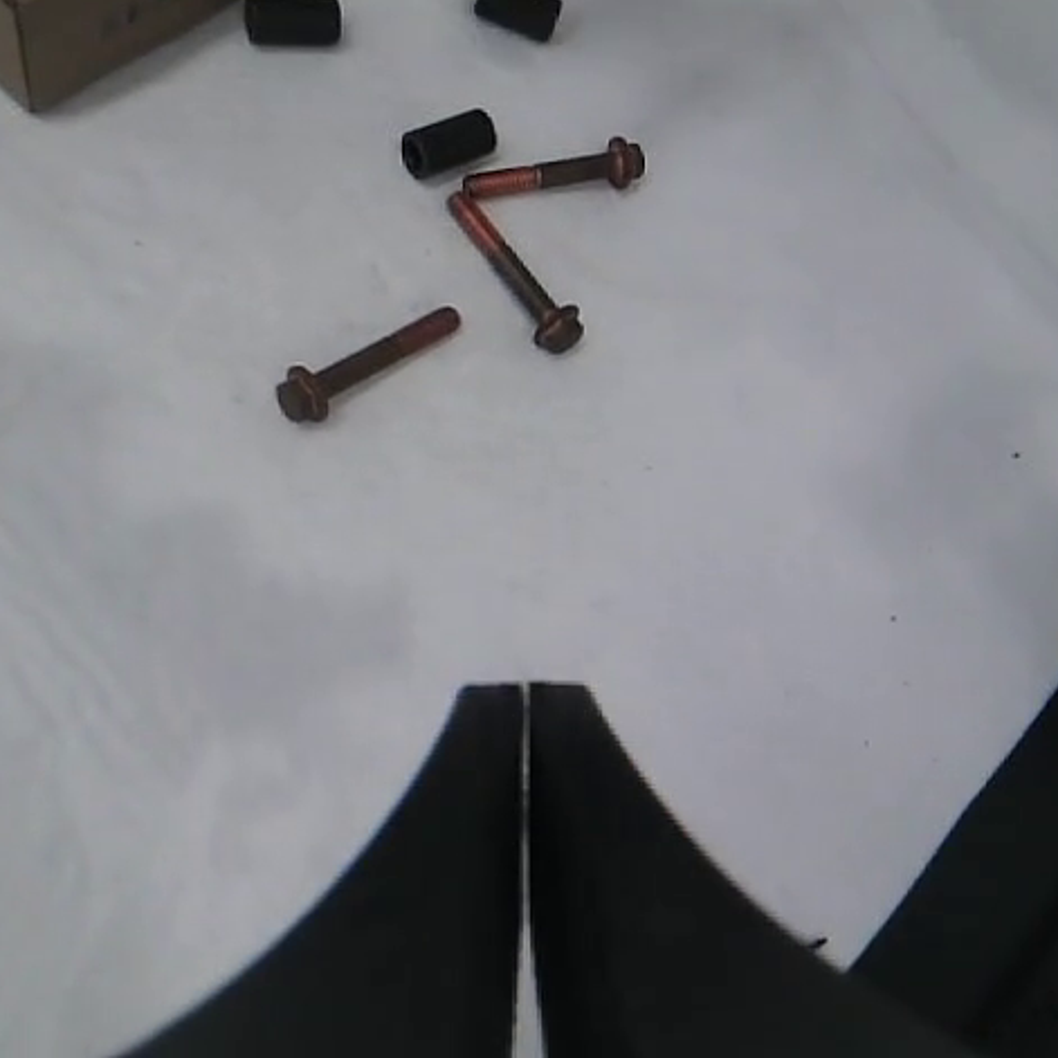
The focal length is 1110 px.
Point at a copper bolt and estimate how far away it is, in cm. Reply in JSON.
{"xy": [618, 165], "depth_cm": 43.3}
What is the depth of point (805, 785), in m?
0.36
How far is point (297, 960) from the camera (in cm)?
6.9
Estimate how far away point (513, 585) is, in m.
0.37
